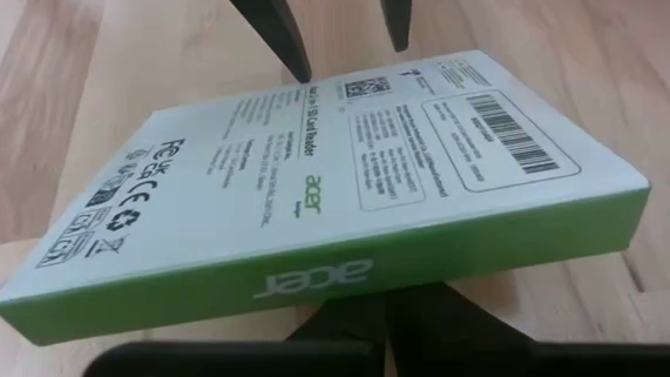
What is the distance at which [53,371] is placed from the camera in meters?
0.10

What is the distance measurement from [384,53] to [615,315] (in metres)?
0.10

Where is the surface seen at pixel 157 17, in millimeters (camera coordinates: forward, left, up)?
(157, 71, 69)

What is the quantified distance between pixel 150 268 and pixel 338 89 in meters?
0.07

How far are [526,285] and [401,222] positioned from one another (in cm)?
4.6

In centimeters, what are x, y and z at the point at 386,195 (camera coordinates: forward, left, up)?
(7.0, -1.0, -0.1)

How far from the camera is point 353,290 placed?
2.76 inches

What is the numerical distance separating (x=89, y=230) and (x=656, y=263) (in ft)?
0.42

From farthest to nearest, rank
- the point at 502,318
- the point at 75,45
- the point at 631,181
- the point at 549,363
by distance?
1. the point at 75,45
2. the point at 502,318
3. the point at 631,181
4. the point at 549,363

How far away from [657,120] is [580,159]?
6.2cm

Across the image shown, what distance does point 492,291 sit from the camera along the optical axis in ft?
0.29

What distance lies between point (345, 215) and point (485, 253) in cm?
2.5

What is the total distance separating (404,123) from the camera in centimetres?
8.9

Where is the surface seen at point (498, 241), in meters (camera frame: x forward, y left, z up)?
(0.064, -0.028, -0.009)

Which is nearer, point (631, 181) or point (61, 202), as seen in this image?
point (631, 181)

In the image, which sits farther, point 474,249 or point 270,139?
point 270,139

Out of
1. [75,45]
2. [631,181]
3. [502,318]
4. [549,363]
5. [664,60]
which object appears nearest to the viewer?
[549,363]

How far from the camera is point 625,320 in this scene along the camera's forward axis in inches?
3.26

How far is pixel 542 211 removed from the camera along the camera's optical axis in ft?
0.20

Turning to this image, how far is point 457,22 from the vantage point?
0.435 ft

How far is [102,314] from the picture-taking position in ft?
0.23

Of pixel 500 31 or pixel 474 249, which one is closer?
pixel 474 249

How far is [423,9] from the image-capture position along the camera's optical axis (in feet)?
0.45
